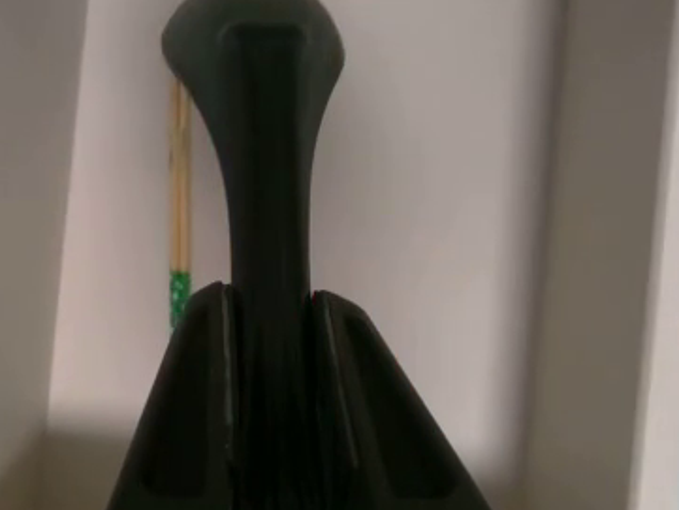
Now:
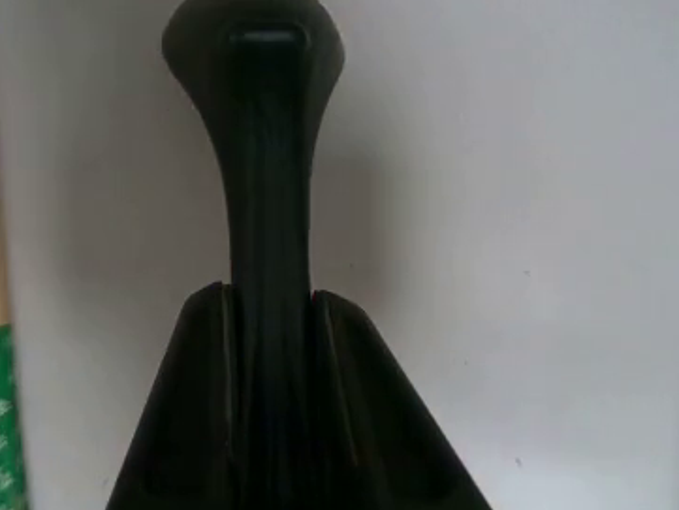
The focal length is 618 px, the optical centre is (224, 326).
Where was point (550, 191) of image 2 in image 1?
[431, 219]
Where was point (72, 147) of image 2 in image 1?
[221, 194]
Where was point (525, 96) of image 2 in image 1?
[419, 178]
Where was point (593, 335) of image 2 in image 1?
[452, 285]
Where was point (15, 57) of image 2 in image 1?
[199, 155]
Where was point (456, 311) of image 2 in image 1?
[389, 272]
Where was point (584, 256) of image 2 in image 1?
[447, 249]
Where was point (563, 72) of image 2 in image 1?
[435, 168]
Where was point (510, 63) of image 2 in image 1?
[412, 164]
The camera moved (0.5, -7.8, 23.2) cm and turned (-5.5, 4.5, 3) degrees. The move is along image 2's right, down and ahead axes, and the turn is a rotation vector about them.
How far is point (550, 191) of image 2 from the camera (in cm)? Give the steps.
Same point in image 1: (431, 219)
Lens distortion: small
Without the rotation = (431, 219) rotated by (5.5, -4.5, -3) degrees = (375, 150)
Disparity in x = 375 - 550 = -175 px
Pixels from centre = 375 - 224 = 151 px
Depth = (focal length × move right - pixels from centre × move ahead) / disparity = (618 × 0.5 - 151 × 23.2) / (-175) = (309 - 3503.2) / (-175) = -3194.2 / (-175) = 18.3 cm
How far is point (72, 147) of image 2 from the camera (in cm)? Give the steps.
Same point in image 1: (221, 194)
Lens distortion: small
Without the rotation = (221, 194) rotated by (5.5, -4.5, -3) degrees = (163, 131)
Disparity in x = 163 - 72 = 91 px
Pixels from centre = 163 - 224 = -61 px
Depth = (focal length × move right - pixels from centre × move ahead) / disparity = (618 × 0.5 - (-61) × 23.2) / 91 = (309 - (-1415.2)) / 91 = 1724.2 / 91 = 18.9 cm
